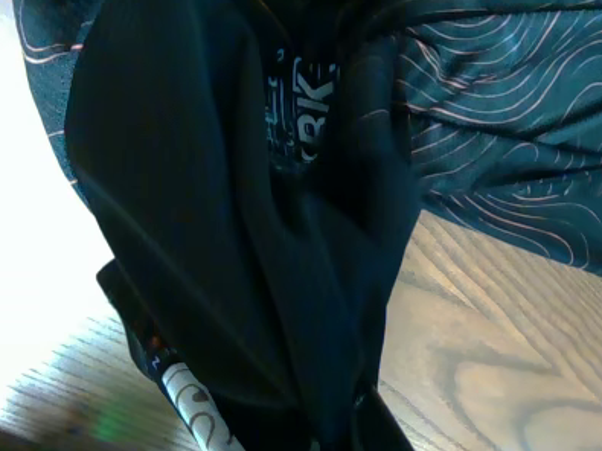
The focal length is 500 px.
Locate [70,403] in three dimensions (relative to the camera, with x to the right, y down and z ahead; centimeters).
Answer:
(-11.9, 9.2, 26.4)

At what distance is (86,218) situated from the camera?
9.21 inches

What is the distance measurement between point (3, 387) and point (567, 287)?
34.1 cm

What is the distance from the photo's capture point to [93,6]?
0.639ft

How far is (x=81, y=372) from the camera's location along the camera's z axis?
260 mm

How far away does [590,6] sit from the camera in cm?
26.1

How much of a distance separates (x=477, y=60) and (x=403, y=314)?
152 millimetres

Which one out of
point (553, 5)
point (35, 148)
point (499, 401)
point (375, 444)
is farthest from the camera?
point (499, 401)

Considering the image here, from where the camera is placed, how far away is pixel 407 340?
308mm

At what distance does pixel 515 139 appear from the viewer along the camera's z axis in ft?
0.917

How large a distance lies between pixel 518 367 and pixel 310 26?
0.272 metres

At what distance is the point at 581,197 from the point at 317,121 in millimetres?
188

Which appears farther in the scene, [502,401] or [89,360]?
[502,401]

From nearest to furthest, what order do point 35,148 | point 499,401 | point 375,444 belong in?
point 375,444 → point 35,148 → point 499,401

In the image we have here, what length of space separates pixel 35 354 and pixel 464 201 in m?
0.240

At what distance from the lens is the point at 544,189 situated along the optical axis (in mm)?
296

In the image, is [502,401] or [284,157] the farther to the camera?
[502,401]

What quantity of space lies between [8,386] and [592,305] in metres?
0.366

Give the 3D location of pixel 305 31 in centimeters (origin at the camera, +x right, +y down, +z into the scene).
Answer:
(0.2, -8.9, 22.8)

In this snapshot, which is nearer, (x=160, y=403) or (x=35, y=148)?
(x=35, y=148)

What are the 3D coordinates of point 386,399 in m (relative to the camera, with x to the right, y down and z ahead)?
(0.056, 0.115, 0.321)

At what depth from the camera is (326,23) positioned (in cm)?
23.1

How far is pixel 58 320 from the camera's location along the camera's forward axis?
0.811 ft
